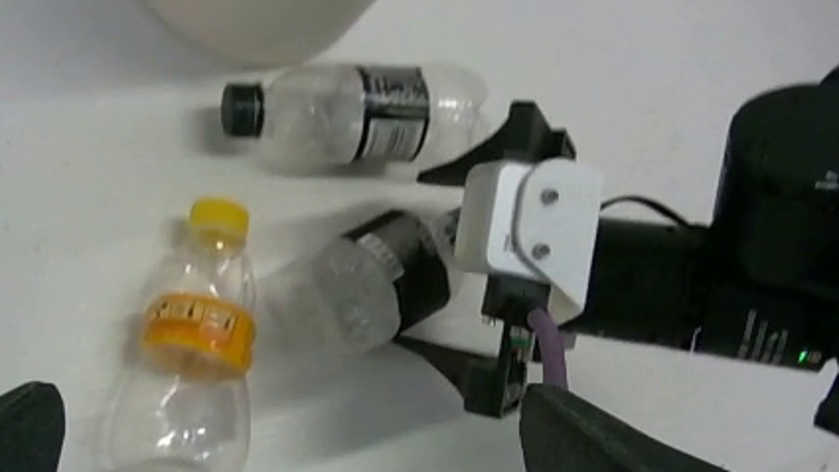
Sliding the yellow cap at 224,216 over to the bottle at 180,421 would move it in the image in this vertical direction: down.
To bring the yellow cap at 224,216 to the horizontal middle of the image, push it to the right.
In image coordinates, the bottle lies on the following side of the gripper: left.
